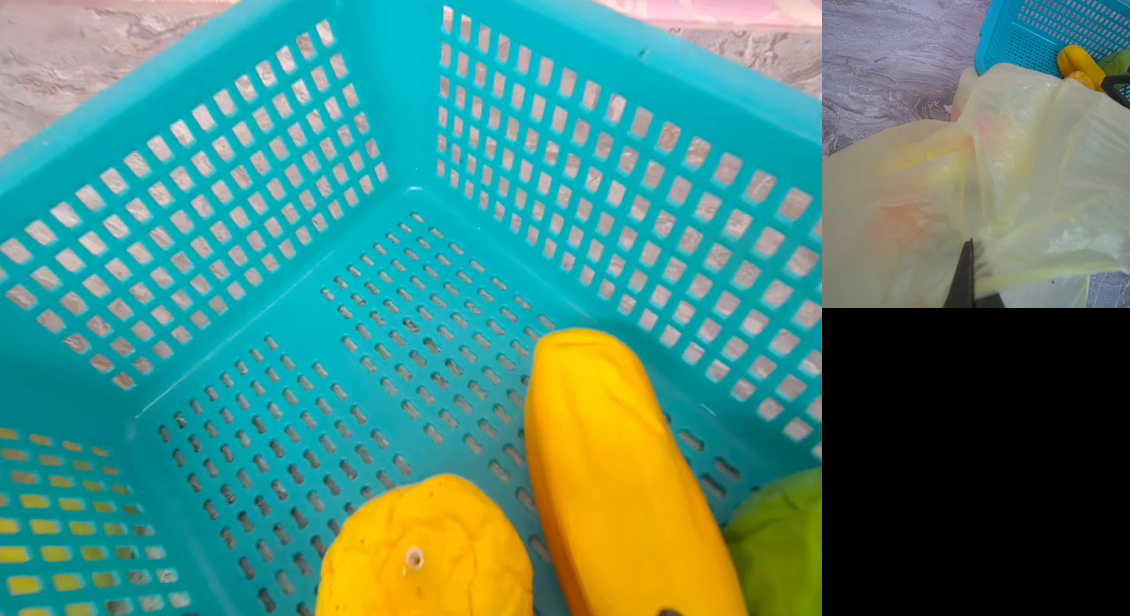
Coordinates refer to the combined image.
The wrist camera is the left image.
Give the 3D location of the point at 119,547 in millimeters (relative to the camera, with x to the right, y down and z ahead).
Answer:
(-106, 82, 187)

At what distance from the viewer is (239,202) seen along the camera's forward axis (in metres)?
0.241

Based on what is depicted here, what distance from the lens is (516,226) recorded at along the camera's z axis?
0.256m

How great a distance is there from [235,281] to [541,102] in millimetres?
158

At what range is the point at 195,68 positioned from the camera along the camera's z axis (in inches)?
8.32

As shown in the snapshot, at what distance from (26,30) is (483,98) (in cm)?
45.0

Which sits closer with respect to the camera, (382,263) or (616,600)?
(616,600)

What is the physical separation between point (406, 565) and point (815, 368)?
0.161 meters

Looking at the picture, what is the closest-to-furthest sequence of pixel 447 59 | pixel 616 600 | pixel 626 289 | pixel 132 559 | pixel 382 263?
pixel 616 600, pixel 132 559, pixel 626 289, pixel 447 59, pixel 382 263

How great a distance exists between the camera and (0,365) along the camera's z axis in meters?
0.203

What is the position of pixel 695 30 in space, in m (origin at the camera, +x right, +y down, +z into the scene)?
(0.175, -0.159, 0.327)

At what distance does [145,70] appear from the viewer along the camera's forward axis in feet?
0.688

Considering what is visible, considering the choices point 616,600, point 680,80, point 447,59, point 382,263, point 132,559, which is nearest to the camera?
point 616,600

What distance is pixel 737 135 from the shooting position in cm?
15.6

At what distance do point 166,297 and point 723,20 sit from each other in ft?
1.216

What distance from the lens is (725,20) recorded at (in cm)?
34.4

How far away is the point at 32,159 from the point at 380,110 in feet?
0.479

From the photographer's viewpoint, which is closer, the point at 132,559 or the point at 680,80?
the point at 680,80

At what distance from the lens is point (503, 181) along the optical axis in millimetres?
252

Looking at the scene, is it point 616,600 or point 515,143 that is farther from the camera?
point 515,143

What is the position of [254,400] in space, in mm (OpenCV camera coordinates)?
(-73, 41, 245)

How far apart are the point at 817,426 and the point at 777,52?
23.3 centimetres

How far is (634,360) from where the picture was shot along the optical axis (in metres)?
0.184
